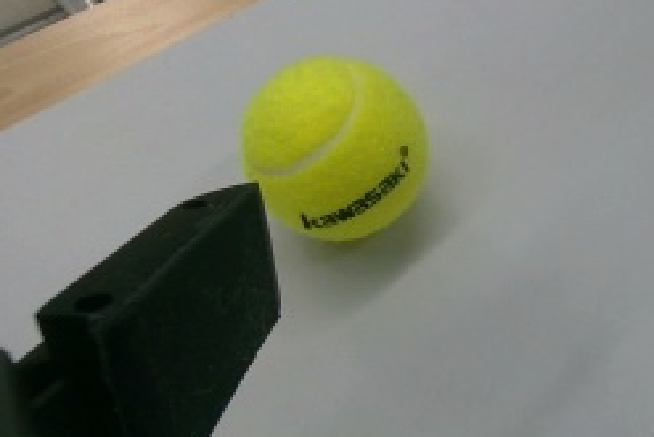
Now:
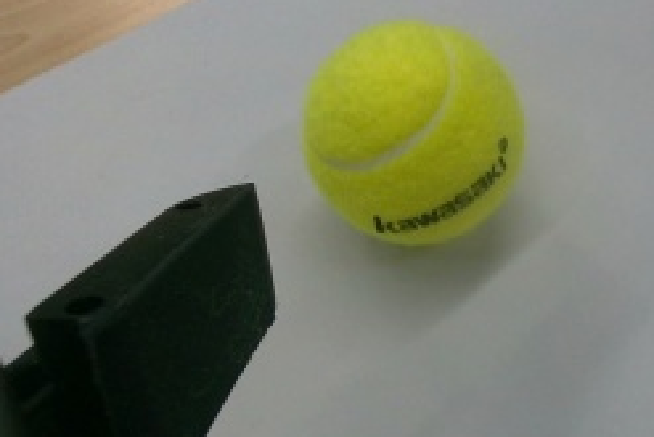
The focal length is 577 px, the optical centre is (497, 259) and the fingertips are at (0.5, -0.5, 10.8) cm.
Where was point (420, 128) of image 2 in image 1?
[331, 138]
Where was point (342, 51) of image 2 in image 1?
[270, 82]
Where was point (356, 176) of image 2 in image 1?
[281, 179]
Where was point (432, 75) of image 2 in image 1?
[340, 96]
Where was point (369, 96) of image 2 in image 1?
[289, 115]
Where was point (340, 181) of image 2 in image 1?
[269, 184]
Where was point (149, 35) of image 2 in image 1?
[119, 84]
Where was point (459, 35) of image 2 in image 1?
[365, 65]
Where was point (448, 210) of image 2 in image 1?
[361, 206]
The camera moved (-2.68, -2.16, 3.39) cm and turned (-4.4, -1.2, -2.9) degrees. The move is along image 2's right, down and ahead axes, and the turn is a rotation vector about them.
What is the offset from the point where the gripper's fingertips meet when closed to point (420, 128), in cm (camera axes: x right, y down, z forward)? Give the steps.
In image 1: (331, 138)
Lens distortion: small
Corrected for the turn = (331, 138) rotated by (4.4, 1.2, 2.9) degrees = (348, 84)
Shift in x = 348 - 420 = -72 px
Pixels from centre = 348 - 497 = -149 px
Depth = (focal length · move right - pixels from centre · move ahead) / shift = (577 · (-2.68) - (-149) · 3.39) / (-72) = (-1546.36 - (-505.11)) / (-72) = -1041.25 / (-72) = 14.5 cm
Right of the camera = (x - centre x) · depth / focal length = (420 - 497) · 14.5 / 577 = -1.9 cm
Down from the camera = (y - centre y) · depth / focal length = (128 - 259) · 14.5 / 577 = -3.3 cm
Offset = (right, down, depth) - fingertips = (-1.9, -3.3, 14.5) - (0.5, -0.5, 10.8) = (-2.4, -2.8, 3.7) cm
Between the fingers? no
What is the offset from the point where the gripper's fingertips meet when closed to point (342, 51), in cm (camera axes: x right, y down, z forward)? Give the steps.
In image 1: (270, 82)
Lens distortion: small
Corrected for the turn = (270, 82) rotated by (4.4, 1.2, 2.9) degrees = (288, 23)
Shift in x = 288 - 342 = -54 px
Pixels from centre = 288 - 497 = -209 px
Depth = (focal length · move right - pixels from centre · move ahead) / shift = (577 · (-2.68) - (-209) · 3.39) / (-54) = (-1546.36 - (-708.51)) / (-54) = -837.85 / (-54) = 15.5 cm
Right of the camera = (x - centre x) · depth / focal length = (342 - 497) · 15.5 / 577 = -4.2 cm
Down from the camera = (y - centre y) · depth / focal length = (51 - 259) · 15.5 / 577 = -5.6 cm
Offset = (right, down, depth) - fingertips = (-4.2, -5.6, 15.5) - (0.5, -0.5, 10.8) = (-4.7, -5.1, 4.7) cm
Between the fingers? no
